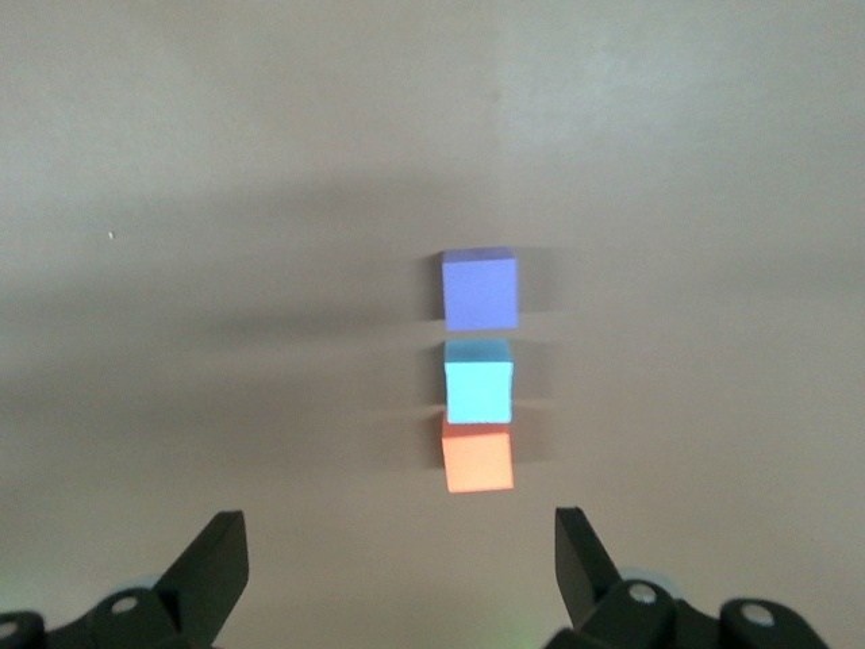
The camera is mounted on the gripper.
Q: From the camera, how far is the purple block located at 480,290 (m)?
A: Somewhere near 0.438 m.
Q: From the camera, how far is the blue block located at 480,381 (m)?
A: Somewhere near 0.472 m.
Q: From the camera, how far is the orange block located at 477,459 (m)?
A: Somewhere near 0.498 m.
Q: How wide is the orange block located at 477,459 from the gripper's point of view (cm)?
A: It measures about 6.5 cm.
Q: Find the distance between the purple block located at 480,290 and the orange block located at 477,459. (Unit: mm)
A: The distance is about 167 mm.
